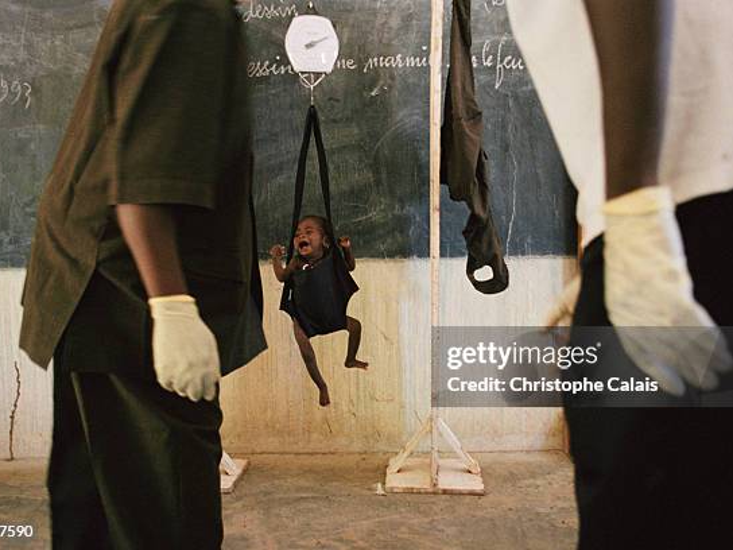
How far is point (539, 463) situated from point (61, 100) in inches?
85.0

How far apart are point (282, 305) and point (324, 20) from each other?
3.16 feet

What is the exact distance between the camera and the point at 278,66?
2.66m

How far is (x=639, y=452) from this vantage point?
72 centimetres

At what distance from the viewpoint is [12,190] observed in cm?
265

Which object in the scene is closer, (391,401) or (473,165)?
(473,165)

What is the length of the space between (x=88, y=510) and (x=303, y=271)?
137 cm

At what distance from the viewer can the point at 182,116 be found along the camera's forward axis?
0.94 meters

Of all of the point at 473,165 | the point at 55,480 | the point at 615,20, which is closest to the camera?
the point at 615,20

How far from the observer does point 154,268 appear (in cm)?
97

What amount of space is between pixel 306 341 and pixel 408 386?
1.50ft

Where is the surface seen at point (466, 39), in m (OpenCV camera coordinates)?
(0.31, -0.73, 2.29)

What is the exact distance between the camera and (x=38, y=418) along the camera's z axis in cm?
274

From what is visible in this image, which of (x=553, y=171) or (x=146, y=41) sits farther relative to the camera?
(x=553, y=171)

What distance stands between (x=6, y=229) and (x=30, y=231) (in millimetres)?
86

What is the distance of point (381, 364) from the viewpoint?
2.77 metres

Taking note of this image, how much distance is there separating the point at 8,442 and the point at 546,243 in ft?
6.97

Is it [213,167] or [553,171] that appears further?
[553,171]

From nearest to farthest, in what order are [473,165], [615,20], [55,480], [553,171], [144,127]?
[615,20]
[144,127]
[55,480]
[473,165]
[553,171]

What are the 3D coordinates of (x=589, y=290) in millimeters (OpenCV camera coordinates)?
(223, 15, 743)

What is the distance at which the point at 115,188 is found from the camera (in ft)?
3.09

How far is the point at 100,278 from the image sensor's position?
3.45 ft

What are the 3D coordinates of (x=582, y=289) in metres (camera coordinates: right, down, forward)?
(0.22, 0.01, 0.76)
